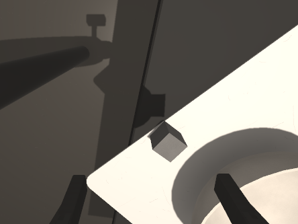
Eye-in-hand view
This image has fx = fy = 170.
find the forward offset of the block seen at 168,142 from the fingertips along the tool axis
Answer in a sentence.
Along the tool axis, the block seen at 168,142 sits beyond the tool tip by 8.2 cm.

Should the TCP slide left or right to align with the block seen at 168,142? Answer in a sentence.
From the hand's current position, the block seen at 168,142 is to the right.

